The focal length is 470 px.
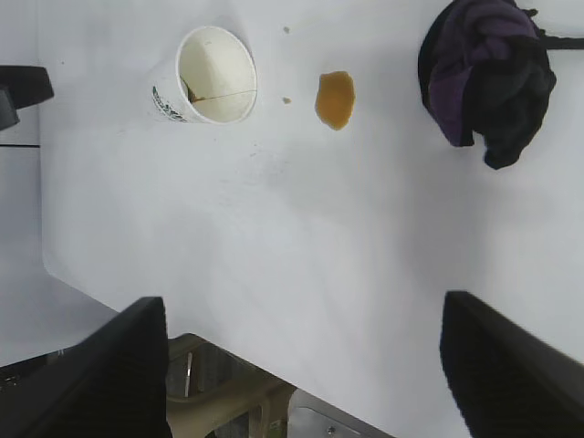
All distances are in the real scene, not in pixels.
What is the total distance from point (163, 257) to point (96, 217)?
0.154 meters

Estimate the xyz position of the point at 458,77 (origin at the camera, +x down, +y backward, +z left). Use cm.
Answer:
(-7.8, -27.9, -9.7)

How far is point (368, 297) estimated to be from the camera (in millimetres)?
378

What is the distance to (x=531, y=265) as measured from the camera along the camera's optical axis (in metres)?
0.304

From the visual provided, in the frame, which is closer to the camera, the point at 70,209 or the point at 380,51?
the point at 380,51

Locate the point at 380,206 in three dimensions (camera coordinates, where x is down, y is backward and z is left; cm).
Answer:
(-0.1, -37.0, -6.8)

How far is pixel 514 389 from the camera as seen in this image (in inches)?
3.40

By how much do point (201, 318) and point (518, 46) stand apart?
392 mm

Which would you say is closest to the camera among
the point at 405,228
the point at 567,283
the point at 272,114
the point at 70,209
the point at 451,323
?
the point at 451,323

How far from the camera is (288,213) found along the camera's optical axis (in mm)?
428

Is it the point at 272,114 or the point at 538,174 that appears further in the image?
the point at 272,114

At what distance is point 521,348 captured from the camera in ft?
0.291

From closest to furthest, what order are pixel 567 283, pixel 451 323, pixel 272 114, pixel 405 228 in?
1. pixel 451 323
2. pixel 567 283
3. pixel 405 228
4. pixel 272 114

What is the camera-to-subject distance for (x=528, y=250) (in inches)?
11.99

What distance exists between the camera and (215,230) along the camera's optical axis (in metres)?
0.489

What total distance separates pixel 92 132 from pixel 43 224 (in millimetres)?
199

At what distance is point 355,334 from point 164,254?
260 millimetres

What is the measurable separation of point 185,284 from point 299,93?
24.7 centimetres

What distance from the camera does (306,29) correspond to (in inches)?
16.28

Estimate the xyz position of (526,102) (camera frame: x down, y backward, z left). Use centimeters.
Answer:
(-6.1, -27.2, -13.4)

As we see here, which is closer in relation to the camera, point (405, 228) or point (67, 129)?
point (405, 228)

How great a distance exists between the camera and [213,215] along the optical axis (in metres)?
0.491

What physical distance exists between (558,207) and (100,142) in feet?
1.790
